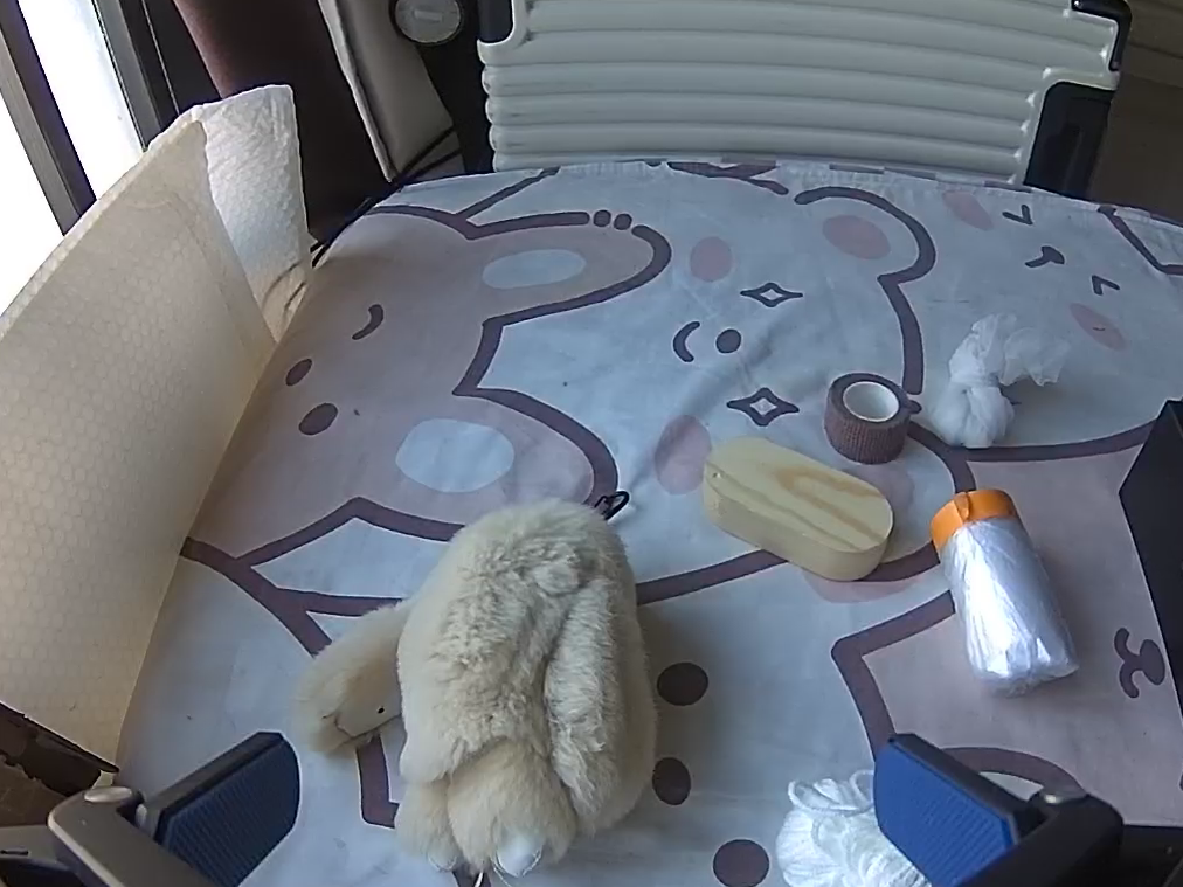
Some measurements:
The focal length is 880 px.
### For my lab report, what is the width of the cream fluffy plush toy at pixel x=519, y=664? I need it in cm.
Best guess: 11.4 centimeters.

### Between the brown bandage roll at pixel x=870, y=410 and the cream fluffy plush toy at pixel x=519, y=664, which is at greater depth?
Farther: the brown bandage roll

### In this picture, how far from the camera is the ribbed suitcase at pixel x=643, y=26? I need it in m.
0.532 meters from the camera.

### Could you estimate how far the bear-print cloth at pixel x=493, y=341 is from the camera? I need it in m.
The depth is 0.515 meters.

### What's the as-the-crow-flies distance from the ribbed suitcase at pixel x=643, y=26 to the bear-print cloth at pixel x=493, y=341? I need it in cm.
Just about 25.8 centimeters.

